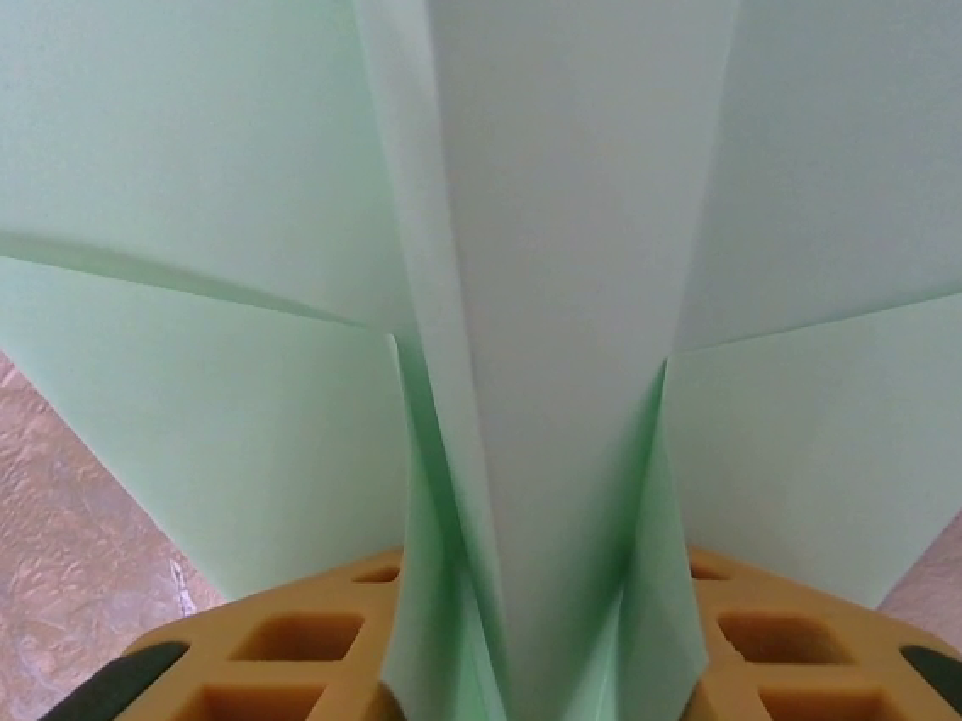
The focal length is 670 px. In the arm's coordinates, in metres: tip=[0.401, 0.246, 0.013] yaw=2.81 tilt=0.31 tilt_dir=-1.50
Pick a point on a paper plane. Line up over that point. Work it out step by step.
Paper plane: pixel (559, 178)
Going straight down, the gripper lands at: (543, 569)
Gap right in the image: about 0.001 m
Gap up in the image: about 0.054 m
Image right, in the arm's axes = (cos(yaw), sin(yaw)) = (cos(2.81), sin(2.81)) = (-0.946, 0.326)
Image up, in the arm's axes = (-sin(yaw), cos(yaw)) = (-0.326, -0.946)
Move = gap right * image right + gap up * image up = 0.001 * (-0.946, 0.326) + 0.054 * (-0.326, -0.946) = (-0.019, -0.051) m
New position = tip + move = (0.401, 0.246) + (-0.019, -0.051) = (0.382, 0.195) m
Distance to move = sqrt((-0.019)^2 + (-0.051)^2) = 0.054 m
Lined up before moving (within 0.02 m)? 0.054 >= 0.02, so no
